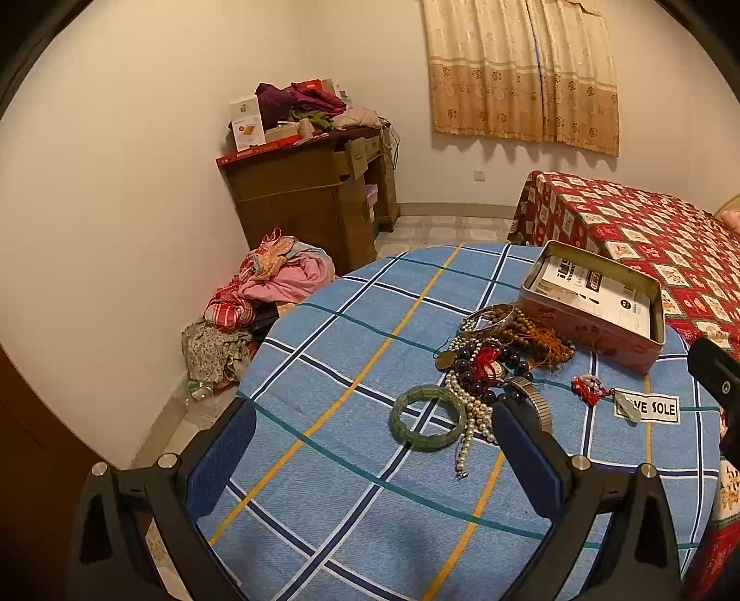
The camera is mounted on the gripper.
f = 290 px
Q: Distance of the spot at 337,471 from the lens?
A: about 8 in
Q: Is the spot at 443,288 set back farther from the camera than the spot at 296,471?
A: yes
Q: Estimate how far from the lens the spot at 499,141 is.
A: about 65 in
Q: Estimate how far the spot at 296,471 lies from the spot at 417,228 in the physical scene.
A: about 80 in
